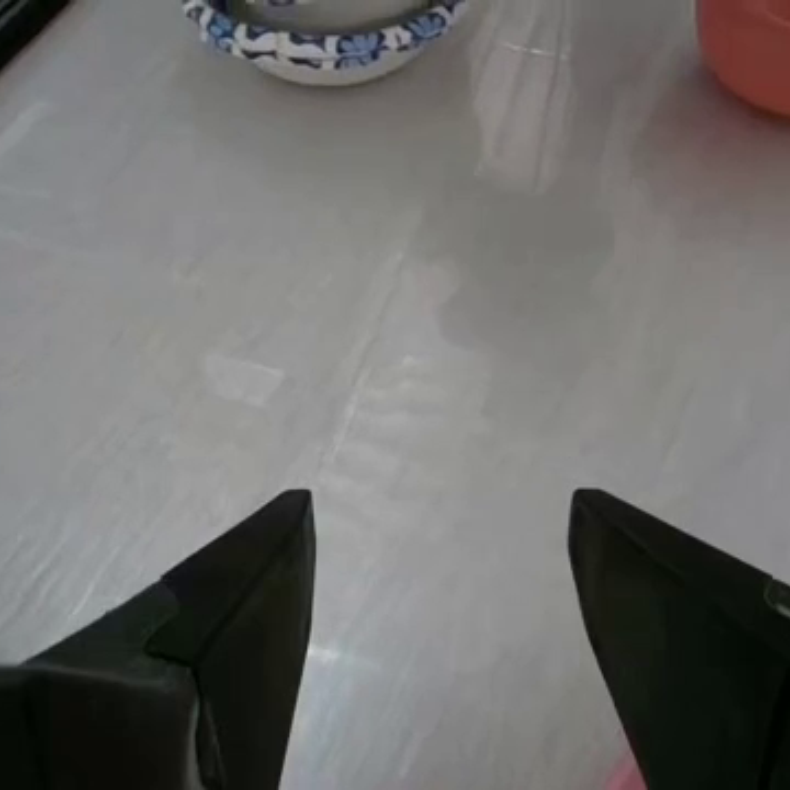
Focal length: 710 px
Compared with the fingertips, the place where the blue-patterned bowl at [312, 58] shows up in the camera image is higher.
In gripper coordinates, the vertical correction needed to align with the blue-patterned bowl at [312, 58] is 10 cm up.
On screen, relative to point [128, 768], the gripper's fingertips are higher.
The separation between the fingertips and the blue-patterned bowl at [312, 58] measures 39 cm.
